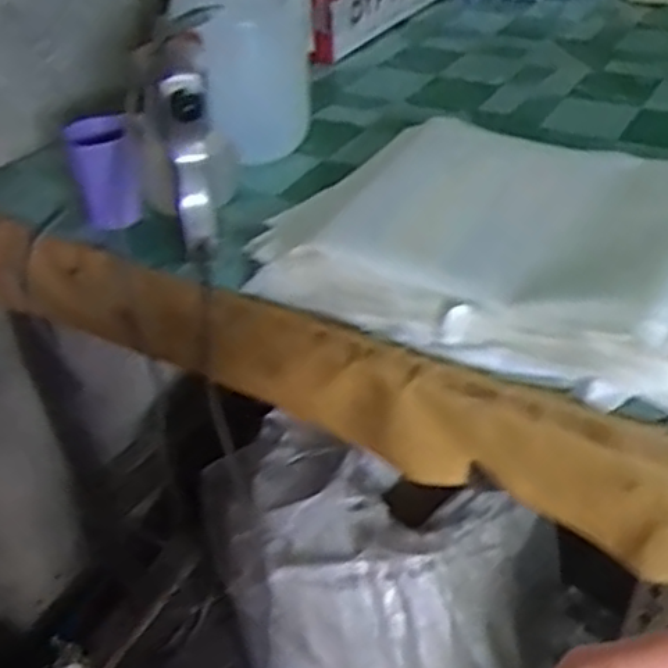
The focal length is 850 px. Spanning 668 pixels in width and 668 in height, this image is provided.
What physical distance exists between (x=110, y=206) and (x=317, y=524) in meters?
0.446

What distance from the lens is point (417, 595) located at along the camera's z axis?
3.324 ft

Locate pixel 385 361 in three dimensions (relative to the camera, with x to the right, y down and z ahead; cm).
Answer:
(4.3, 2.3, 71.8)

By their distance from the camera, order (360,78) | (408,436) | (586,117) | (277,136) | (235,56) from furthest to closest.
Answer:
(360,78) > (586,117) > (277,136) > (235,56) > (408,436)

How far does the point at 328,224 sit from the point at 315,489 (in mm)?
400

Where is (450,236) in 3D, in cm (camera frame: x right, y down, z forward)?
(10.9, -9.0, 79.0)

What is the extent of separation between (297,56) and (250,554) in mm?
589

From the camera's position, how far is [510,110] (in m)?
1.106

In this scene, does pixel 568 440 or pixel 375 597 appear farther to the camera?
pixel 375 597

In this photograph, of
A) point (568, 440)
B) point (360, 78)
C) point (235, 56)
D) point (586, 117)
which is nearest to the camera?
point (568, 440)

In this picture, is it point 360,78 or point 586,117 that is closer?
point 586,117

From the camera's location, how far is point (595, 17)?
1.346 metres

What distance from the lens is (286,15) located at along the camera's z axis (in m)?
0.909

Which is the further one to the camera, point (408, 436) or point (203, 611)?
point (203, 611)

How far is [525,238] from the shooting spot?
0.794 metres

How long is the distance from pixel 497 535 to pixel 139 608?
25.12 inches

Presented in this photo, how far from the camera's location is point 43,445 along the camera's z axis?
1.180m

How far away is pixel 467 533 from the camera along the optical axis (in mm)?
1036

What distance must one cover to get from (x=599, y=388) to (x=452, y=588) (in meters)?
0.477

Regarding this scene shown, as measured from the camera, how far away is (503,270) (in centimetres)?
75.9

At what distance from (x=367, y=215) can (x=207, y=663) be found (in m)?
0.826

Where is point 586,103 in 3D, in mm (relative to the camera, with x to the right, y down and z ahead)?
(327, -298, 1091)

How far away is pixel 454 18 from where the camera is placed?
1.435 m
